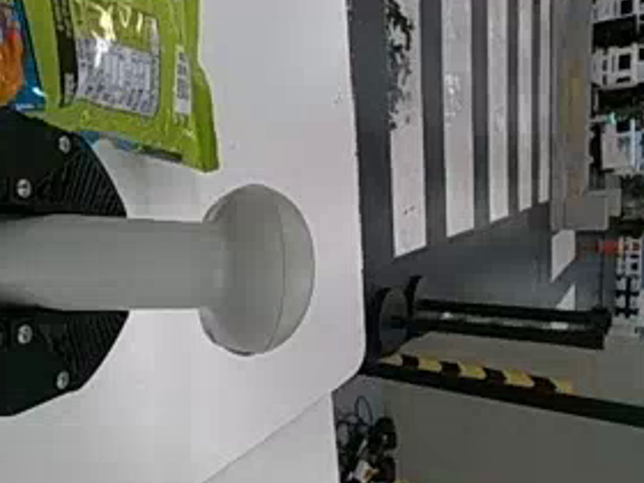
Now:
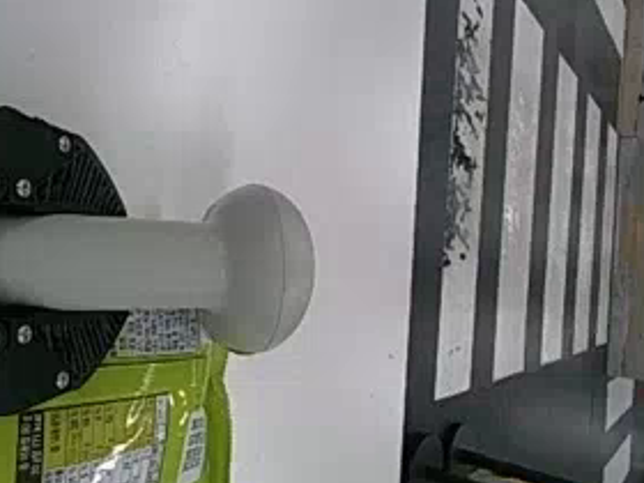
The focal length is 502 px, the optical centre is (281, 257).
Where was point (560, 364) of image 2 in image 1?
[507, 221]
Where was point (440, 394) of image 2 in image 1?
[399, 251]
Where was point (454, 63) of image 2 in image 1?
out of view
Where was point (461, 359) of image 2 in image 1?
[415, 219]
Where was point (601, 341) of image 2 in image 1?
[544, 198]
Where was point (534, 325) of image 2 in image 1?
[481, 185]
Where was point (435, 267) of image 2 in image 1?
[382, 133]
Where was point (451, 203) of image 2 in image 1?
[392, 65]
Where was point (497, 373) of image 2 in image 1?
[450, 231]
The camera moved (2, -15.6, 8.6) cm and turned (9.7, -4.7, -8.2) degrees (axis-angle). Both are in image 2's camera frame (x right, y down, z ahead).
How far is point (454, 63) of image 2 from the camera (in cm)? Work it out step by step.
Same point in image 1: out of view, so can't triangulate
Depth: about 229.8 cm
